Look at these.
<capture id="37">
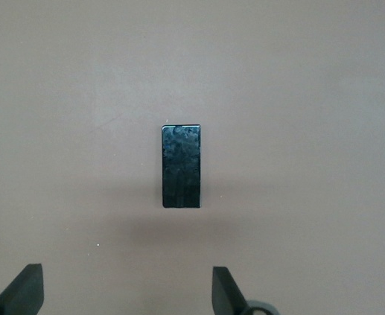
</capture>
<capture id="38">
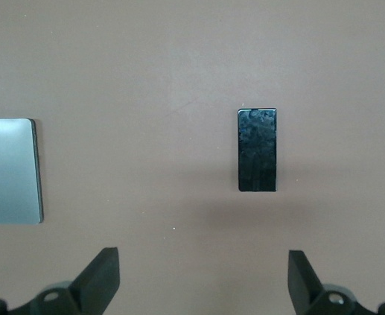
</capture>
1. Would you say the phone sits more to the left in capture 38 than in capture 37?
no
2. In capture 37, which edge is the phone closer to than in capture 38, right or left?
left
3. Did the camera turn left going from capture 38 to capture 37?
no
